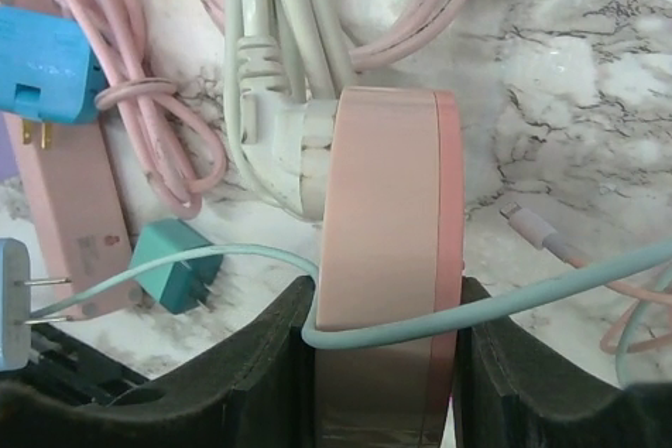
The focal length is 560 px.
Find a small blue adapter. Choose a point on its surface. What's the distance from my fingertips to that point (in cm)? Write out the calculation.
Where the fingertips would meet: at (390, 289), depth ≈ 14.9 cm
Small blue adapter: at (37, 72), depth ≈ 29.8 cm
Ahead = object depth − fingertip depth = 29.8 − 14.9 = 14.9 cm
Right of the fingertips ≈ -19.9 cm
Down from the fingertips ≈ -9.8 cm
Straight-line distance = √(ahead² + right² + down²) = √(14.9² + (-19.9)² + (-9.8)²) = 26.7 cm
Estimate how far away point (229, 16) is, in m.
0.155
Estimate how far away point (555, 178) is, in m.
0.255
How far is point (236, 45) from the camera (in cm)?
15.4
